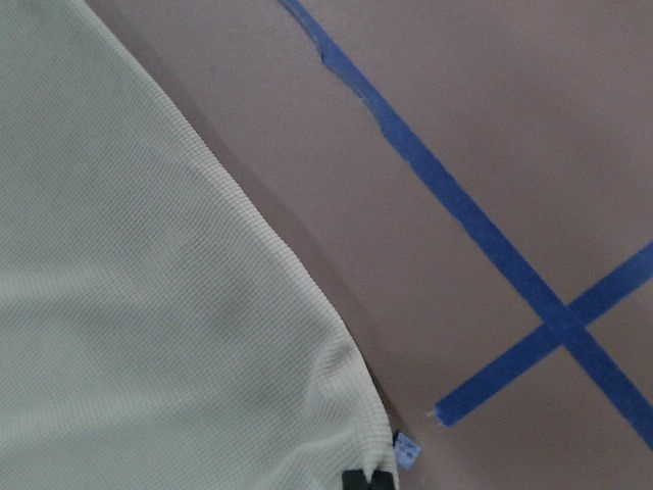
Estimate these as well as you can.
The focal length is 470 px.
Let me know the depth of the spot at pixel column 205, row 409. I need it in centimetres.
Somewhere near 20.0 cm.
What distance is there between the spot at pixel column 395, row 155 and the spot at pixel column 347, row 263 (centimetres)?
Looks like 4.8 cm.
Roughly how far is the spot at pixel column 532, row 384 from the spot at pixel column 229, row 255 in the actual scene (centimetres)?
I'd say 12.9 cm.
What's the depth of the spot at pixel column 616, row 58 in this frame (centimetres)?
Approximately 17.6 cm.
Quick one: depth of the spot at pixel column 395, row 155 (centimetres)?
Maybe 19.2 cm.
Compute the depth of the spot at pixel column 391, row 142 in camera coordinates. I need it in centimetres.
Roughly 19.3 cm.
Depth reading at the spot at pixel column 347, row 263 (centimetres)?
Roughly 19.4 cm.
